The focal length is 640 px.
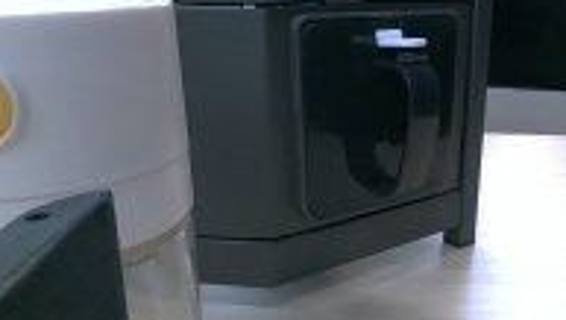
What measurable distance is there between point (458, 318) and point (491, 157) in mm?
241

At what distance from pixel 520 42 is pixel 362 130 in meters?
0.830

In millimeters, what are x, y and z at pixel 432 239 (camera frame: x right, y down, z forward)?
(69, 37, 288)

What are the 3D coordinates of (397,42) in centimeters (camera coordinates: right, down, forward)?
(3.8, -3.9, 21.0)

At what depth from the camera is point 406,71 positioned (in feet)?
0.660

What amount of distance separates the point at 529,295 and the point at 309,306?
0.082m

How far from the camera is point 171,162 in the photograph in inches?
4.97

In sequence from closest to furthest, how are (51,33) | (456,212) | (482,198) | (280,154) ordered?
(51,33), (280,154), (456,212), (482,198)

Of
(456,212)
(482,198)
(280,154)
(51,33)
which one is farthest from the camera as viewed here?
(482,198)

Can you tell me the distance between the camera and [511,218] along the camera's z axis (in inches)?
12.18

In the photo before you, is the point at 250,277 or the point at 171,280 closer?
the point at 171,280

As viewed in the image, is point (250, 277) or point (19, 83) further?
point (250, 277)

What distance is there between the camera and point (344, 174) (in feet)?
0.709

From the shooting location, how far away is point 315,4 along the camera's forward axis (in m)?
0.202

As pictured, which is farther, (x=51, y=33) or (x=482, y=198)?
(x=482, y=198)

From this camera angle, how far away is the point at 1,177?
0.114 m

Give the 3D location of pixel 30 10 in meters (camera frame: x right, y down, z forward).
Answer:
(-0.041, -0.025, 0.112)

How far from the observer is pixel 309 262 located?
0.220 m

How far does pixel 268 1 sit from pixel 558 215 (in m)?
0.199

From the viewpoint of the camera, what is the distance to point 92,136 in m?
0.115

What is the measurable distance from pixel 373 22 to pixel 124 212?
0.122 m

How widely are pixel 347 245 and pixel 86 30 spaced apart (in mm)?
141

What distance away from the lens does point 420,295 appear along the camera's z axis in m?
0.234
